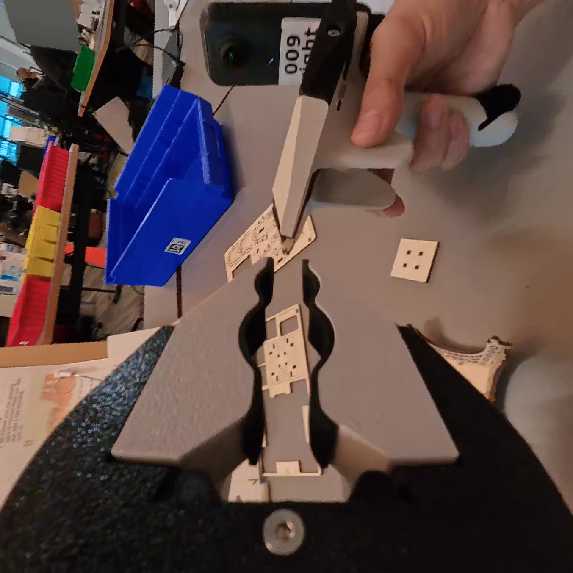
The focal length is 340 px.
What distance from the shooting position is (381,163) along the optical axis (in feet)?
0.54

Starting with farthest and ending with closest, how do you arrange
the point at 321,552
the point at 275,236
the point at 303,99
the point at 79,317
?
the point at 79,317
the point at 275,236
the point at 303,99
the point at 321,552

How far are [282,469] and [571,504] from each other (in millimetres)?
231

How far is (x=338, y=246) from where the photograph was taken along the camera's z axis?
0.34m

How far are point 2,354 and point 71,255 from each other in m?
1.72

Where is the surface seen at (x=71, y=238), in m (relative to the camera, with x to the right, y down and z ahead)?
(-1.219, -0.270, 1.948)

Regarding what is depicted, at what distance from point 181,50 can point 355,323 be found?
3.419 feet

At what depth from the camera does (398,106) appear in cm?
16.0

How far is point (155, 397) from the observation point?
0.07 meters

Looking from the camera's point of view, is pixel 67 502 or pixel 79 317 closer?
pixel 67 502

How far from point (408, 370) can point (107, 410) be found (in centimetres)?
6.8

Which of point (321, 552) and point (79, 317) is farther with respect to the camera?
point (79, 317)

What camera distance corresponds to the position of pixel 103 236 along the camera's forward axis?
4.43 metres

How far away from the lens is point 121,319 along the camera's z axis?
129.67 inches

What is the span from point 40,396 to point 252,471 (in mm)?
278

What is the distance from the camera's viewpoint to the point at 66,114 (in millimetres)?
3399

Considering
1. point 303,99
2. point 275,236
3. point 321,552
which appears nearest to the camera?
point 321,552

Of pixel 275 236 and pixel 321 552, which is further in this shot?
pixel 275 236

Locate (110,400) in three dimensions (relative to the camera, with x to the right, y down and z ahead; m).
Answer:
(-0.039, 0.025, 0.074)

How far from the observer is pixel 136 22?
333.9 cm

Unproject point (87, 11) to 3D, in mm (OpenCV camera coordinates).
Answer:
(-1740, -2408, 3074)

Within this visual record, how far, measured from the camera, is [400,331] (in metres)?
0.10

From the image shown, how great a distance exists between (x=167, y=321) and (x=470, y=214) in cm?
53.3
